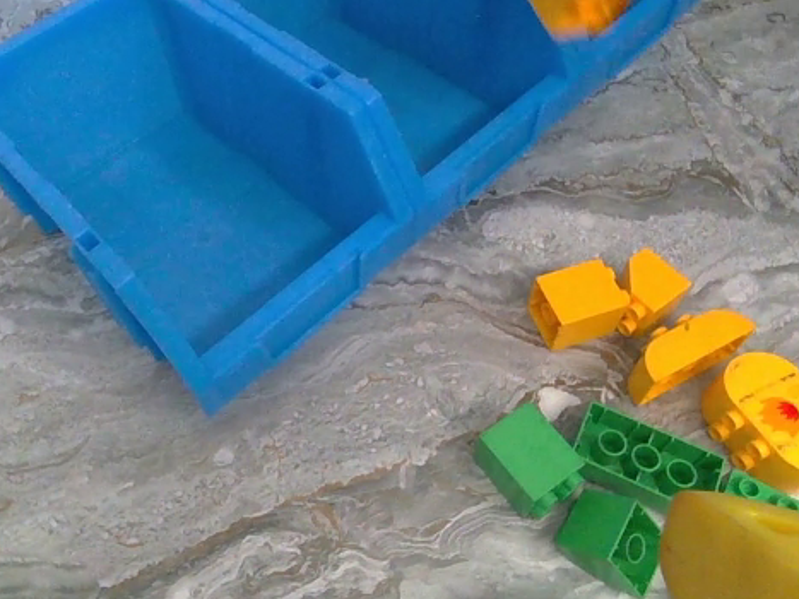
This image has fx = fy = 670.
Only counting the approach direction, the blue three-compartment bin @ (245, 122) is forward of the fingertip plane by 37.0 cm.
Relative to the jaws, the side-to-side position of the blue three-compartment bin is 5.0 cm to the left.
